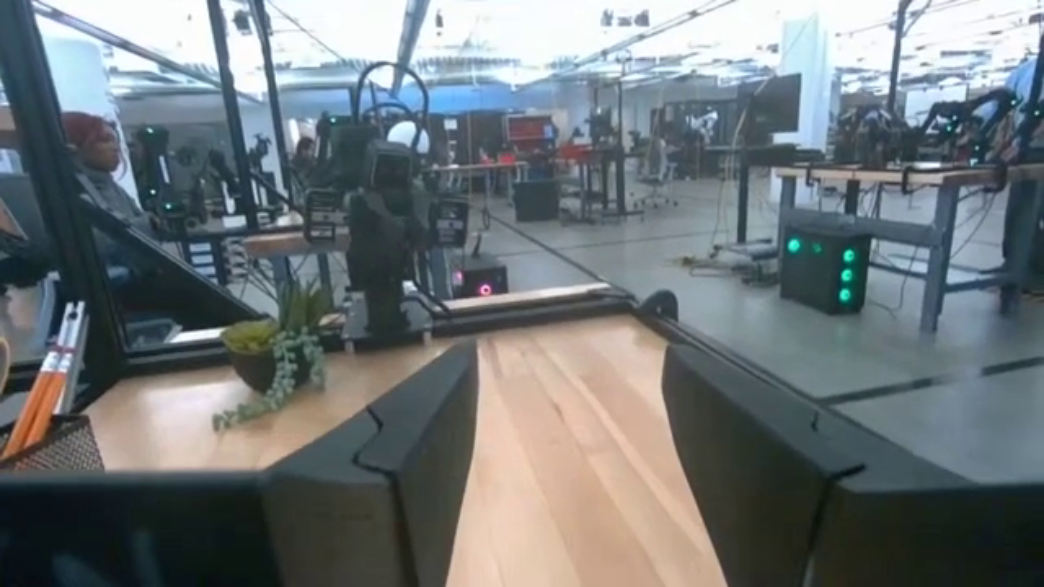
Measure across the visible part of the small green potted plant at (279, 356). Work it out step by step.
Real span: about 9.9 cm
Edges: (229, 351), (321, 361)
Span in the image = sqrt((321 - 229)^2 + (361 - 351)^2) = 93 px
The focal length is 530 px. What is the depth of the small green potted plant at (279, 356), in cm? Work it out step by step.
Distance = focal length * real span / span in the image = 530 * 9.9 / 93 = 56.4 cm
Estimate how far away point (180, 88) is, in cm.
383.9
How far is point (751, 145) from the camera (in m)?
3.661
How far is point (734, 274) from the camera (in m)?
3.954
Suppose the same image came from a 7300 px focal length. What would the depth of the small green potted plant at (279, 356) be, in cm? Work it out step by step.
Distance = focal length * real span / span in the image = 7300 * 9.9 / 93 = 777.1 cm
